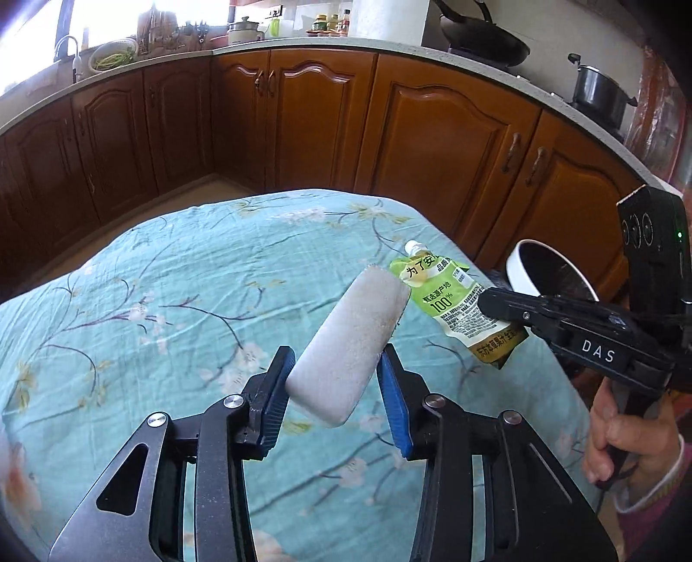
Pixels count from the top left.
### Distance of the spot at (247, 306) from camera < 31 cm?
[A] Yes [B] No
[A] Yes

### Distance of the spot at (167, 204) from camera < 220 cm?
[A] Yes [B] No
[A] Yes

### Distance of the spot at (428, 268) from camera < 10 cm?
[A] Yes [B] No
[B] No

### Distance of the spot at (270, 426) from camera < 5 cm?
[A] No [B] Yes
[A] No

### Distance of the spot at (361, 297) from camera < 6 cm?
[A] No [B] Yes
[A] No

### Distance of the spot at (277, 137) from camera < 200 cm?
[A] No [B] Yes
[B] Yes

